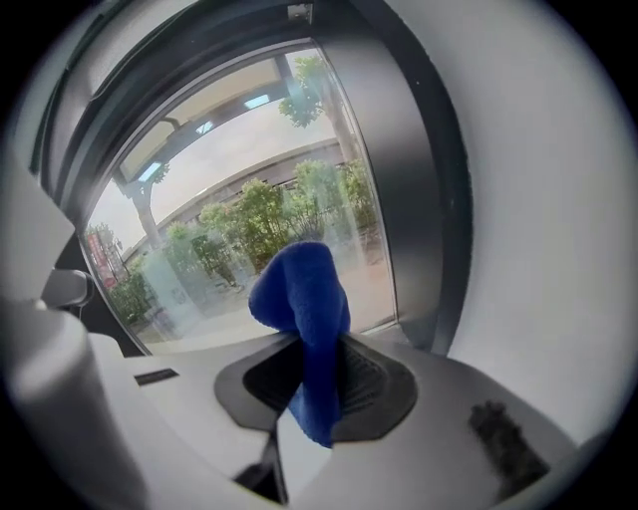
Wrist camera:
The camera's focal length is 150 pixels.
camera range to the spot at pixel <374, 330>: 11.6 inches
depth gap the spot at pixel <393, 143> vs the spot at pixel <313, 383>: 1.6 inches
distance from the spot at pixel <393, 283> to the spot at pixel <374, 330>: 4.7 inches
sensor-to-spot at pixel <393, 283> distance: 10.0 inches
